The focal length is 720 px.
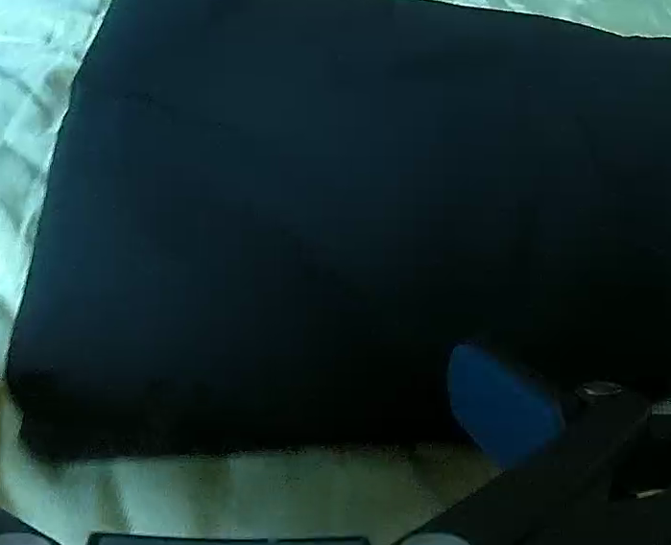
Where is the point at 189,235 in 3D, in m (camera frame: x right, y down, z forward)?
(-0.035, -0.009, 0.169)

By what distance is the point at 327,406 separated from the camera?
152 mm

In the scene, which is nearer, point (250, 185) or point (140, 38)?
point (250, 185)

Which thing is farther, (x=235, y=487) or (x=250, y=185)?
(x=250, y=185)

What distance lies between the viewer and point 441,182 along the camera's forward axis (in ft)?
0.660

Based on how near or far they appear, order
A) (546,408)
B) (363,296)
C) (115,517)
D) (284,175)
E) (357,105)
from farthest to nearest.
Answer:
(357,105) > (284,175) > (363,296) > (115,517) > (546,408)

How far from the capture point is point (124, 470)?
0.475 ft

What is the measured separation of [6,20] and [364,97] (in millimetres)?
164

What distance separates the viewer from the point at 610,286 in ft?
0.593

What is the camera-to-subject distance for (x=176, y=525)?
139 mm

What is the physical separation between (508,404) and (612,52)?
20.2 centimetres

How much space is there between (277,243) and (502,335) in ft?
0.190

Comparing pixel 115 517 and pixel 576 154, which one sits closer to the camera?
pixel 115 517

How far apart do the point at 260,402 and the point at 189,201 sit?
5.9 cm

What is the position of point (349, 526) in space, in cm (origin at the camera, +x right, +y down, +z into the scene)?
(0.4, 5.4, 14.6)

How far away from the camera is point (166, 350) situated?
14.3cm

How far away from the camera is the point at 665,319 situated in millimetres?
176

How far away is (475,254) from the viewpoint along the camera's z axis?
0.181 meters

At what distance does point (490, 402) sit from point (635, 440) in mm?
38

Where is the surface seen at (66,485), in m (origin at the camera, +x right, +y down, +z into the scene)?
(-0.055, 0.047, 0.139)

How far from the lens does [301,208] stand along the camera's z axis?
0.603 feet

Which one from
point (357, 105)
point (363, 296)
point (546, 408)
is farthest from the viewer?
point (357, 105)

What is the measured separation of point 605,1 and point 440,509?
362mm
